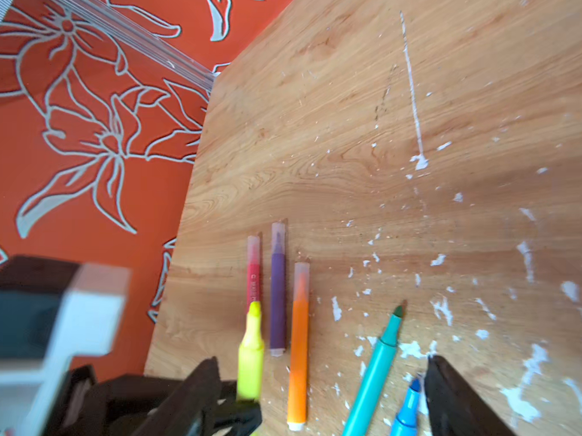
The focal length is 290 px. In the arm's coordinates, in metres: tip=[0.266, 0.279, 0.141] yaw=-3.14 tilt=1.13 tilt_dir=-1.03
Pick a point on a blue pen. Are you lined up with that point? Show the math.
Blue pen: at (402, 434)
Going straight down, the gripper lands at: (479, 363)
Error right in the image ≈ -0.050 m
Error up in the image ≈ -0.039 m
Image right, in the arm's axes = (cos(yaw), sin(yaw)) = (cos(-3.14), sin(-3.14)) = (-1.000, -0.002)
Image up, in the arm's axes = (-sin(yaw), cos(yaw)) = (0.002, -1.000)
Move = error right * image right + error up * image up = -0.050 * (-1.000, -0.002) + (-0.039) * (0.002, -1.000) = (0.050, 0.039) m
Goal = tip + move = (0.266, 0.279) + (0.050, 0.039) = (0.316, 0.318) m
Distance to move = sqrt(0.050^2 + 0.039^2) = 0.063 m
Lined up (within 0.02 m)? 0.063 >= 0.02, so no
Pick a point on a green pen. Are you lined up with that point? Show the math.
Green pen: at (377, 373)
Going straight down, the gripper lands at: (479, 363)
Error right in the image ≈ -0.068 m
Error up in the image ≈ -0.008 m
Image right, in the arm's axes = (cos(yaw), sin(yaw)) = (cos(-3.14), sin(-3.14)) = (-1.000, -0.002)
Image up, in the arm's axes = (-sin(yaw), cos(yaw)) = (0.002, -1.000)
Move = error right * image right + error up * image up = -0.068 * (-1.000, -0.002) + (-0.008) * (0.002, -1.000) = (0.068, 0.008) m
Goal = tip + move = (0.266, 0.279) + (0.068, 0.008) = (0.334, 0.287) m
Distance to move = sqrt(0.068^2 + 0.008^2) = 0.068 m
Lined up (within 0.02 m)? 0.068 >= 0.02, so no
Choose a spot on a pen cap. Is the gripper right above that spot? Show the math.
Pen cap: at (279, 230)
Going straight down, the gripper lands at: (479, 363)
Error right in the image ≈ -0.198 m
Error up in the image ≈ 0.126 m
Image right, in the arm's axes = (cos(yaw), sin(yaw)) = (cos(-3.14), sin(-3.14)) = (-1.000, -0.002)
Image up, in the arm's axes = (-sin(yaw), cos(yaw)) = (0.002, -1.000)
Move = error right * image right + error up * image up = -0.198 * (-1.000, -0.002) + 0.126 * (0.002, -1.000) = (0.198, -0.126) m
Goal = tip + move = (0.266, 0.279) + (0.198, -0.126) = (0.464, 0.153) m
Distance to move = sqrt(0.198^2 + (-0.126)^2) = 0.235 m
Lined up (within 0.02 m)? 0.235 >= 0.02, so no
